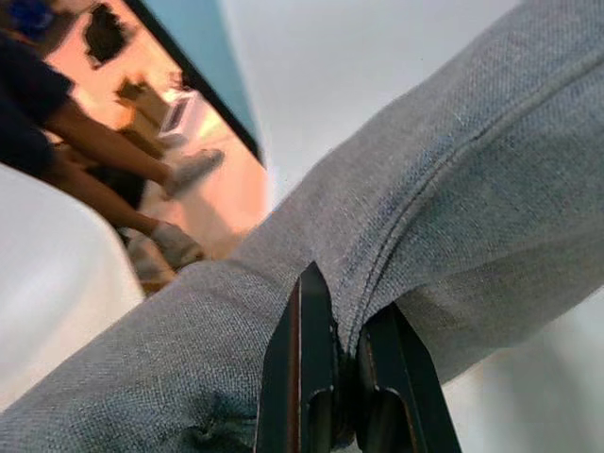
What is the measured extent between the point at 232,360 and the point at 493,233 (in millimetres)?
66

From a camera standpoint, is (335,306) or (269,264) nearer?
(335,306)

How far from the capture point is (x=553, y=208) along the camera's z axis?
0.259 ft

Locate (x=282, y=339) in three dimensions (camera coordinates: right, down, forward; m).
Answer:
(-0.004, 0.023, 0.074)

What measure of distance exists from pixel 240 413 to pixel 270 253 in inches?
1.96

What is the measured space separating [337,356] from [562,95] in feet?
0.215

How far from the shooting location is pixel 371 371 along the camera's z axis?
7.0 centimetres

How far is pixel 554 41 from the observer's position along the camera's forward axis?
0.077 m

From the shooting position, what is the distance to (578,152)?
7.5 centimetres

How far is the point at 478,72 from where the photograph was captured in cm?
8.2

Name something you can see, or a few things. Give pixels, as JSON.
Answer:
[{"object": "dark sleeve", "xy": [34, 83]}]

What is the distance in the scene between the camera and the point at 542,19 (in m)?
0.084

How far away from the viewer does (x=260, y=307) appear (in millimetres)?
106

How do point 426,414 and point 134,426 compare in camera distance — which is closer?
point 426,414

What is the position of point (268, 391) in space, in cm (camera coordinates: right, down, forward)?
(-0.6, 3.0, 6.7)

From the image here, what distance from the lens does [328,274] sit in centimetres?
8.3
